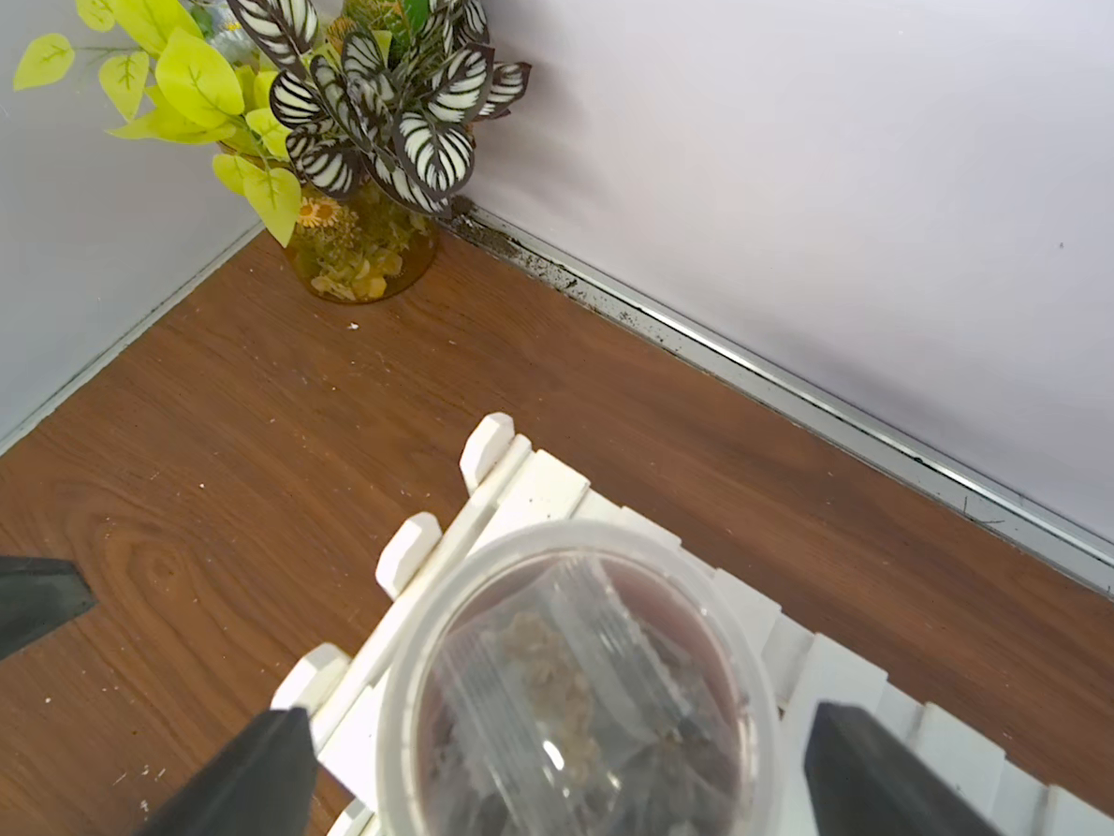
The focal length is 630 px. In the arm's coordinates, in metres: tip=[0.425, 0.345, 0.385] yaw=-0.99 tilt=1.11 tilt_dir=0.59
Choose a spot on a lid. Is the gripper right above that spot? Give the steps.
Lid: pixel (577, 765)
Where the gripper would land: (570, 764)
Gap right in the picture ≈ 0.001 m
Gap up in the picture ≈ 0.000 m
Picture right, in the arm's axes = (cos(yaw), sin(yaw)) = (cos(-0.99), sin(-0.99)) = (0.549, -0.836)
Picture up, in the arm's axes = (-sin(yaw), cos(yaw)) = (0.836, 0.549)
Move = gap right * picture right + gap up * picture up = 0.001 * (0.549, -0.836) + 0.000 * (0.836, 0.549) = (0.001, -0.001) m
Target = tip + move = (0.425, 0.345) + (0.001, -0.001) = (0.426, 0.344) m
Length of the move = sqrt(0.001^2 + (-0.001)^2) = 0.001 m
Lined up (within 0.02 m)? 0.001 < 0.02, so yes
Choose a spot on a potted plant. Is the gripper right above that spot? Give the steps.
Potted plant: pixel (340, 110)
Where the gripper would land: (570, 764)
Gap right in the picture ≈ -0.128 m
Gap up in the picture ≈ 0.330 m
Picture right, in the arm's axes = (cos(yaw), sin(yaw)) = (cos(-0.99), sin(-0.99)) = (0.549, -0.836)
Picture up, in the arm's axes = (-sin(yaw), cos(yaw)) = (0.836, 0.549)
Move = gap right * picture right + gap up * picture up = -0.128 * (0.549, -0.836) + 0.330 * (0.836, 0.549) = (0.206, 0.288) m
Target = tip + move = (0.425, 0.345) + (0.206, 0.288) = (0.631, 0.633) m
Length of the move = sqrt(0.206^2 + 0.288^2) = 0.354 m
Lined up (within 0.02 m)? 0.354 >= 0.02, so no
